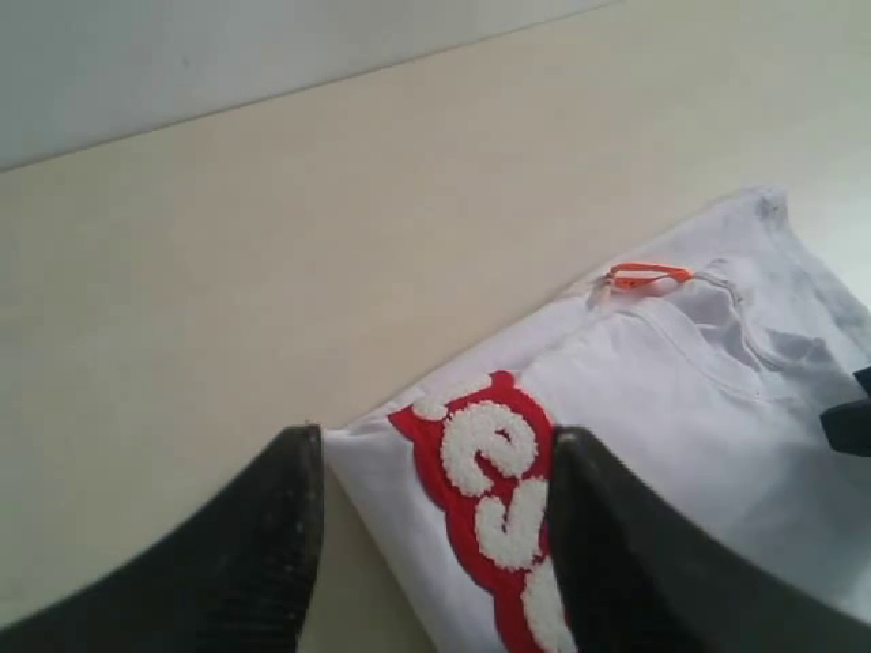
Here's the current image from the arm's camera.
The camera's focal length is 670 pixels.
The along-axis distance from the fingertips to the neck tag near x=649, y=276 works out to twenty-nine centimetres.
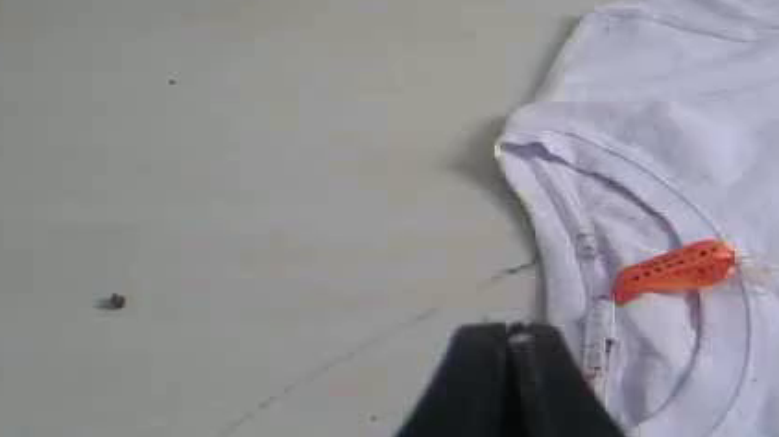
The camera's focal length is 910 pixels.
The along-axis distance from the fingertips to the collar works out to nineteen centimetres.
